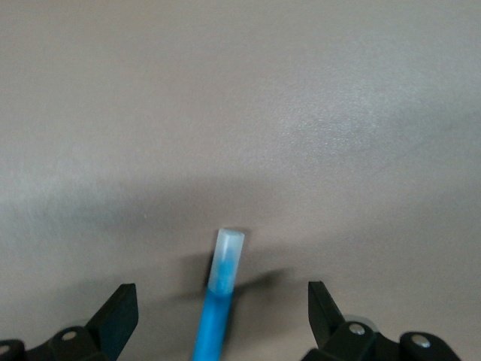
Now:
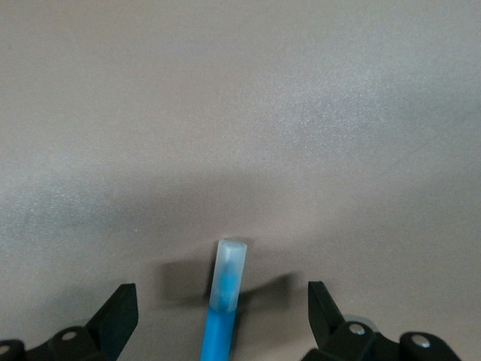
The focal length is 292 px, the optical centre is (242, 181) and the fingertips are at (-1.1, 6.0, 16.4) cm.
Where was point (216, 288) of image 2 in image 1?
[214, 272]
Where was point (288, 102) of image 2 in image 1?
[287, 106]
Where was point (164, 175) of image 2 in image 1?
[172, 168]
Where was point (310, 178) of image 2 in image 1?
[305, 176]
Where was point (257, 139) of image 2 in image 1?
[258, 139]
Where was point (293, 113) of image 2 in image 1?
[292, 117]
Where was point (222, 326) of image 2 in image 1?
[217, 312]
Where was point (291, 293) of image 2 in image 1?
[287, 285]
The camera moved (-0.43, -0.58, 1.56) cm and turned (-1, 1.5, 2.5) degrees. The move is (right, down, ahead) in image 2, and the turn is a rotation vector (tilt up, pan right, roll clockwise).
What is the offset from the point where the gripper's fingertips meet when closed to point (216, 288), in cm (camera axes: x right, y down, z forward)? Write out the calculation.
Match in image 1: (214, 272)
Lens distortion: small
Without the rotation = (214, 272) rotated by (1, -1.5, -2.5) degrees = (210, 268)
Shift in y = 268 − 288 = -20 px
Pixels from centre = 268 − 181 = 87 px
Depth = (focal length × move down − pixels from centre × move ahead) / shift = (292 × (-0.58) − 87 × 1.56) / (-20) = (-169.36 − 135.72) / (-20) = -305.08 / (-20) = 15.3 cm
Right of the camera = (x − centre x) × depth / focal length = (216 − 242) × 15.3 / 292 = -1.4 cm
Down from the camera = (y − centre y) × depth / focal length = (288 − 181) × 15.3 / 292 = 5.6 cm
From the fingertips = (right, down, depth) − fingertips = (-1.4, 5.6, 15.3) − (-1.1, 6.0, 16.4) = (-0.3, -0.4, -1.1) cm
Between the fingers? yes
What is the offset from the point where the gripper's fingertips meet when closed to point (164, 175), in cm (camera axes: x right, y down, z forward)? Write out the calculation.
Match in image 1: (172, 168)
Lens distortion: small
Without the rotation = (172, 168) rotated by (1, -1.5, -2.5) degrees = (163, 166)
Shift in y = 166 − 175 = -9 px, too small to triangulate
Depth by eye ≈ 16.0 cm
Right of the camera = (x − centre x) × depth / focal length = (164 − 242) × 16.0 / 292 = -4.3 cm
Down from the camera = (y − centre y) × depth / focal length = (175 − 181) × 16.0 / 292 = -0.3 cm
From the fingertips = (right, down, depth) − fingertips = (-4.3, -0.3, 16.0) − (-1.1, 6.0, 16.4) = (-3.2, -6.3, -0.4) cm
Between the fingers? no
